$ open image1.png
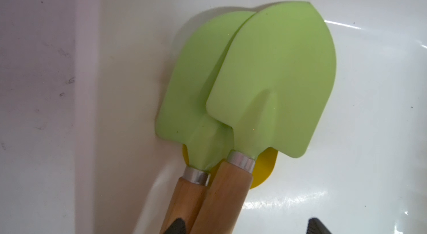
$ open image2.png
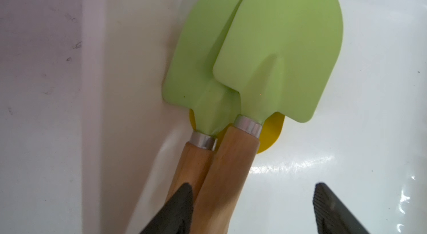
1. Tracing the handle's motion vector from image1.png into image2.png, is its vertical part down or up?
Up.
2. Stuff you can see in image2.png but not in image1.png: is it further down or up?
Down.
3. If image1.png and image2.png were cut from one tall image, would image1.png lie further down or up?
Up.
